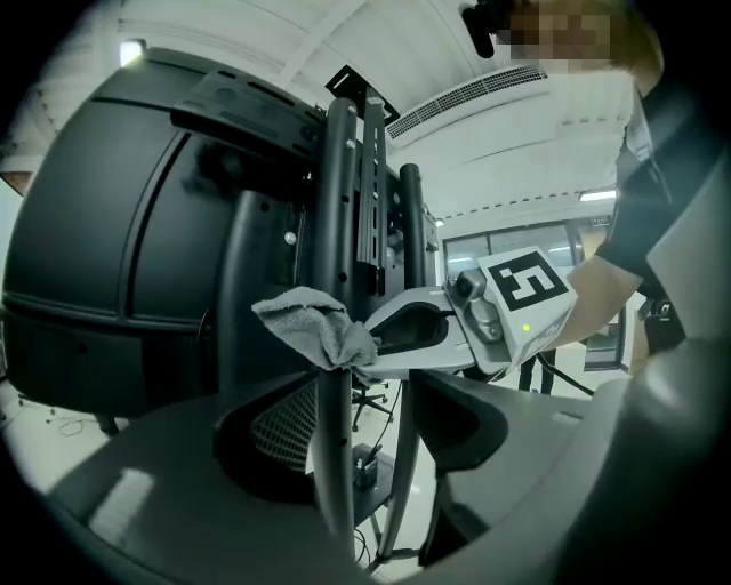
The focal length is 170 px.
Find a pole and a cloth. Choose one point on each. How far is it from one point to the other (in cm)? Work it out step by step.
Pole: at (334, 207), depth ≈ 17.8 cm
Cloth: at (314, 323), depth ≈ 11.8 cm
Gap across the image ≈ 11.4 cm
Depth gap = 17.8 - 11.8 = 6.0 cm
Distance = sqrt(gap across the image^2 + depth gap^2) = sqrt(11.4^2 + 6.0^2) = 12.9 cm
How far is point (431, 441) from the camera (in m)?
0.065
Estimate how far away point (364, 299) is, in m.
0.348
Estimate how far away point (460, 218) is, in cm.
316.0
